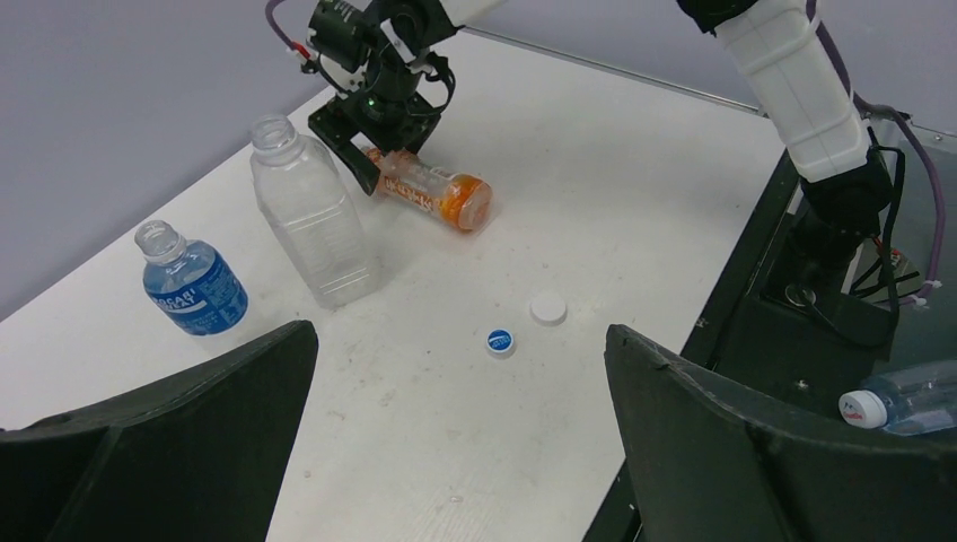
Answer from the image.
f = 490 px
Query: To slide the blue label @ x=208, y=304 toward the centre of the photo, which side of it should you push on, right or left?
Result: Left.
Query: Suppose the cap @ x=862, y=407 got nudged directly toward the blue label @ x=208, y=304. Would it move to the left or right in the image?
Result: Left.
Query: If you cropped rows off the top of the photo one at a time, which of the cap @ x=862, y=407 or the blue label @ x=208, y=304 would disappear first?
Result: The blue label.
